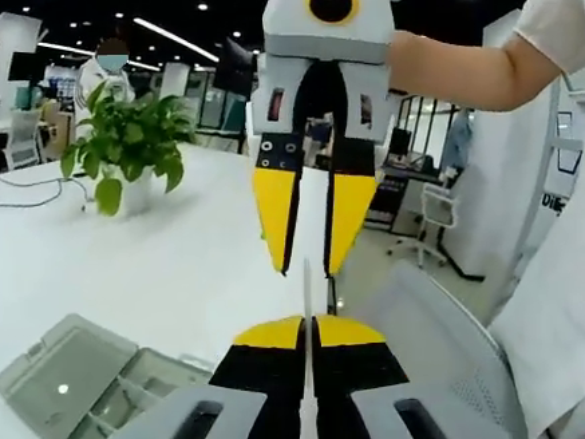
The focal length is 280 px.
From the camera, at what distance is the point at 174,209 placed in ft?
2.374

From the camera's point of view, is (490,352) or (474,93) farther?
(474,93)

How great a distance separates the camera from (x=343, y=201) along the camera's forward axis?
124mm

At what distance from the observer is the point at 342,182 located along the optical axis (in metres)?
0.126

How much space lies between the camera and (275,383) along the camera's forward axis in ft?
0.221

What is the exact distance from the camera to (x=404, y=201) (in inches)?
112.76

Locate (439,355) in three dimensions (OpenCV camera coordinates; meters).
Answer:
(0.132, 0.129, 0.213)

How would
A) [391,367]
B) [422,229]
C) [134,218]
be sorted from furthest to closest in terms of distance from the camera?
[422,229], [134,218], [391,367]

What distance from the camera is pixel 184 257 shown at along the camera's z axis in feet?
1.677

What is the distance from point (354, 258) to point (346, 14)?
7.551 ft

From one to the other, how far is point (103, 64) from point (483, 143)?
2.894 meters

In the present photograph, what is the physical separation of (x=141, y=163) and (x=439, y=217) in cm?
232.4

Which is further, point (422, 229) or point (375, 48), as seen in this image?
point (422, 229)

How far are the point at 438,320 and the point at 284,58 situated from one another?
0.867 ft

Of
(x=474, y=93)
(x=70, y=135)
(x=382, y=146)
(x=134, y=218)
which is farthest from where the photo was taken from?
(x=70, y=135)

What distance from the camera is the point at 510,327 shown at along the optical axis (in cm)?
16.2

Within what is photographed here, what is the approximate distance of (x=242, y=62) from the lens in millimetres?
1768

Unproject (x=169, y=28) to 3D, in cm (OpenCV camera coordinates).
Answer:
(-233.9, -341.3, 394.4)

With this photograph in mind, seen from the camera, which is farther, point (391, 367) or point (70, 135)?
point (70, 135)

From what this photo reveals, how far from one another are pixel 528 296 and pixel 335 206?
0.175 m

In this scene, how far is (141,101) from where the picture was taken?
0.569 meters

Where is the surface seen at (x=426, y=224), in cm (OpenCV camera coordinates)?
(143.7, 7.4, 280.4)

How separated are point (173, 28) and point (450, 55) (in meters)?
5.516
